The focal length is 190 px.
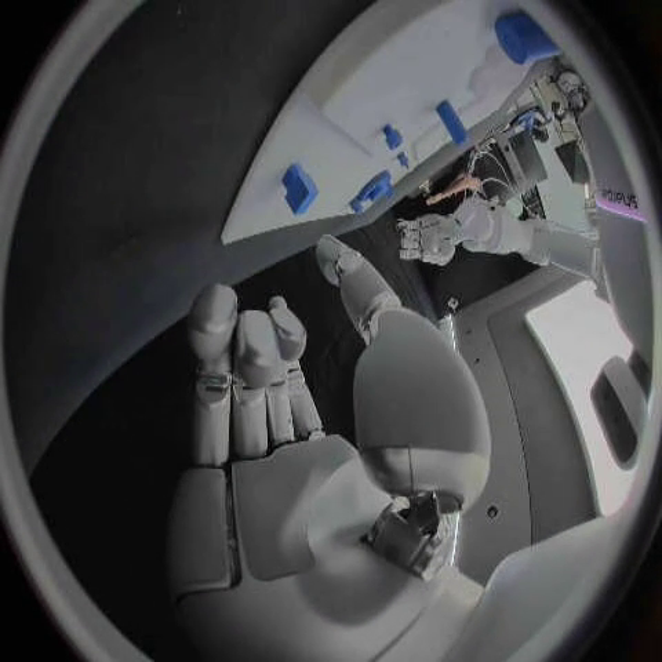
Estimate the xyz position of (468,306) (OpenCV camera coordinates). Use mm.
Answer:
(2073, -271, 2234)

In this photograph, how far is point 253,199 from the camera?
122mm

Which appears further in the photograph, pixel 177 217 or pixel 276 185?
pixel 276 185

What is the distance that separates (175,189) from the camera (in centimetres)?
6.9

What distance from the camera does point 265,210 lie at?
0.488ft

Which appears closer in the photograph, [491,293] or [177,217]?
[177,217]

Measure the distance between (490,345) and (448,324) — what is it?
0.696 meters

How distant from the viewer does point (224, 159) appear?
78 millimetres

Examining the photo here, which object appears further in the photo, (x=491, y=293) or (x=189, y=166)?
(x=491, y=293)

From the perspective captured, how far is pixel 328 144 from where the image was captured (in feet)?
0.379

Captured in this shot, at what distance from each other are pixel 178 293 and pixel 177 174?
12.2 cm

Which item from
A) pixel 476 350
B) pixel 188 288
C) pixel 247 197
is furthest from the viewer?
pixel 476 350

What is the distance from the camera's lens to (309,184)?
119 millimetres

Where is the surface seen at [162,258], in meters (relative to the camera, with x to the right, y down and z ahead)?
(-0.117, -0.041, 0.099)

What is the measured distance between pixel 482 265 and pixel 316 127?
2.793 meters

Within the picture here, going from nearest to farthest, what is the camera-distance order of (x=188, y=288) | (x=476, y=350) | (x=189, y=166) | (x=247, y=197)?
(x=189, y=166) → (x=247, y=197) → (x=188, y=288) → (x=476, y=350)

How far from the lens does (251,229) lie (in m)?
0.161

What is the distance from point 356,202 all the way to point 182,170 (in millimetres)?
274

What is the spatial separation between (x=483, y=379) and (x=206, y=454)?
225.7cm

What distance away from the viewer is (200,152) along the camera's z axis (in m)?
0.064

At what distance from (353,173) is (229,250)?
0.161 meters

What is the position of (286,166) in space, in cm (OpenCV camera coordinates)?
(-2.9, -9.4, 11.2)

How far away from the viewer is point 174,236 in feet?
0.309
